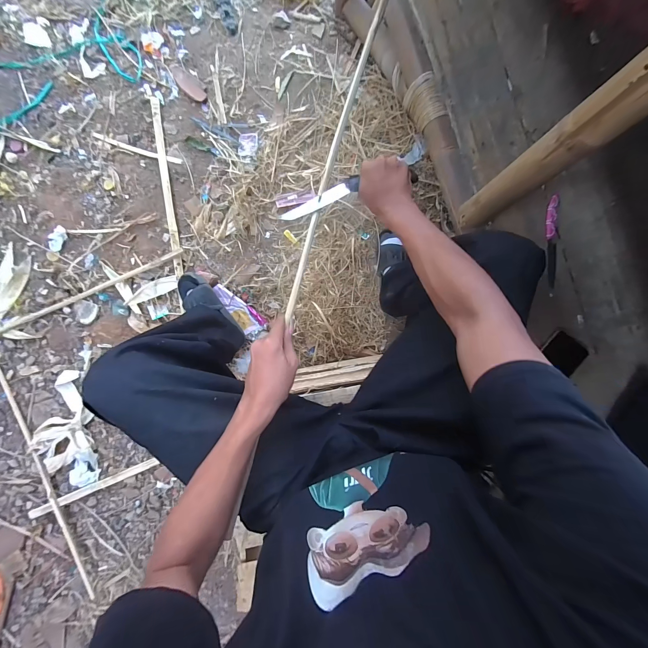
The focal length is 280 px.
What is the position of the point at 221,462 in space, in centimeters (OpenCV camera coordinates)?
(-12.9, 17.4, 35.5)

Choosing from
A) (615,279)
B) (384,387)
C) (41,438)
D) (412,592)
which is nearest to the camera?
(412,592)

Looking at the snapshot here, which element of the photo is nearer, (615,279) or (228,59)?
(615,279)

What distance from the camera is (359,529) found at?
0.30 m

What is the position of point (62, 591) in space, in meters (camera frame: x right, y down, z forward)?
(-0.796, 0.812, 0.857)

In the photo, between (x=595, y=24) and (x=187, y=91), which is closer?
(x=595, y=24)

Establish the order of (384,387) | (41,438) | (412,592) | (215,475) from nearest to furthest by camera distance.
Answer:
1. (412,592)
2. (215,475)
3. (384,387)
4. (41,438)

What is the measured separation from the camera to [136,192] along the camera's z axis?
88.6 centimetres

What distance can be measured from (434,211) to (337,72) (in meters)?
0.52

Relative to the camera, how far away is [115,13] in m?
0.88

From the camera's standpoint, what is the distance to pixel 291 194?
86.9cm

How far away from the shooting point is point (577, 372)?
59.5cm

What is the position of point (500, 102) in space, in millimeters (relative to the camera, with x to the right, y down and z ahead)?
(385, -482, 615)

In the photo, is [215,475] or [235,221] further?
[235,221]

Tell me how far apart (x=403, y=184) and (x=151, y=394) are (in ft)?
1.57

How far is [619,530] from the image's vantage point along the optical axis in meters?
0.14

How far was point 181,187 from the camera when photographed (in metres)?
0.89

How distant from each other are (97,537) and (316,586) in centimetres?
103.0

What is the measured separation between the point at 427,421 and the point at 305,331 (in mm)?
518

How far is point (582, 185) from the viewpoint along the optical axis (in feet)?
1.93

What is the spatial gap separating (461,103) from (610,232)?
0.42 metres

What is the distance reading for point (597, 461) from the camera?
0.18m

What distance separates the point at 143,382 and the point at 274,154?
0.79m
